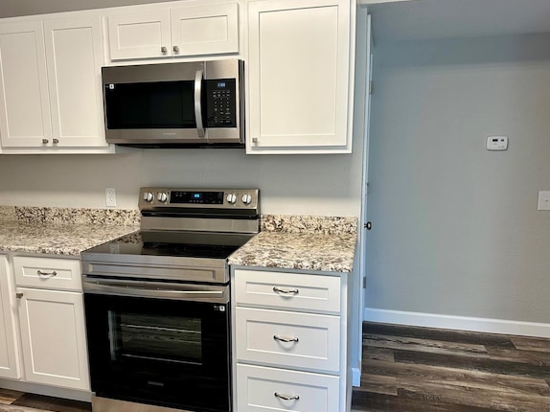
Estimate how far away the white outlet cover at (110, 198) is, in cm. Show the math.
Edge pixels: (110, 187), (111, 207)
True size ≈ 12.4 cm
Apparent size = √((111 - 110)² + (207 - 187)²) = 20 px
Focal length ≈ 420 px
Depth = focal length × true size / apparent size = 420 × 12.4 / 20 = 260.4 cm
